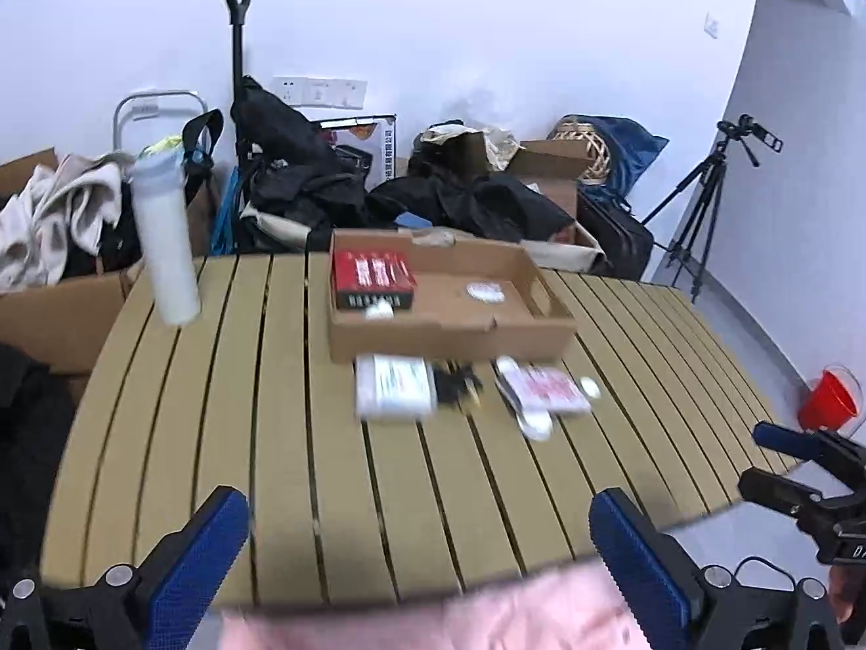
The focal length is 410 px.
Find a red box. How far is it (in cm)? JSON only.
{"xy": [363, 276], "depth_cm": 54.7}
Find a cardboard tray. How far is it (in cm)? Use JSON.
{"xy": [447, 323], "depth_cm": 46.1}
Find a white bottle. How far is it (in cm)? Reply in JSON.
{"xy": [159, 205], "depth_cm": 35.1}
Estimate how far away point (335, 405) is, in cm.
43.1
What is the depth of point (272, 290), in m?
0.554
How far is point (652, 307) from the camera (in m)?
0.735
